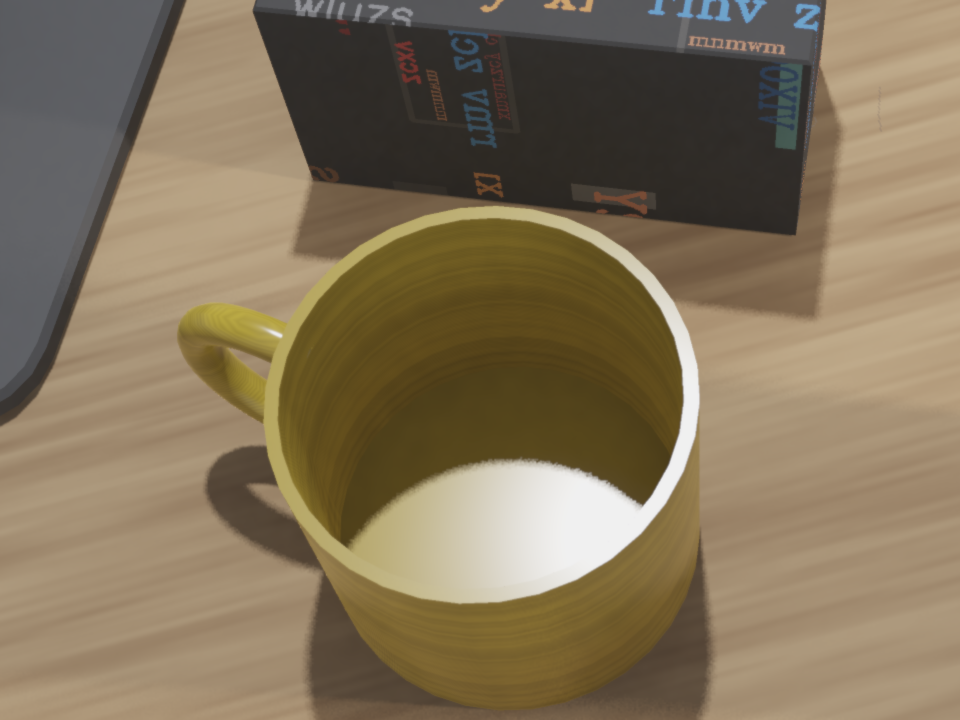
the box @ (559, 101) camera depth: 444 mm
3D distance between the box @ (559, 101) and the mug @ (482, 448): 89 mm
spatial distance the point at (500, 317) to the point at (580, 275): 36 mm
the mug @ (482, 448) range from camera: 458 mm
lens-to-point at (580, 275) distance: 412 mm
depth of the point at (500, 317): 443 mm
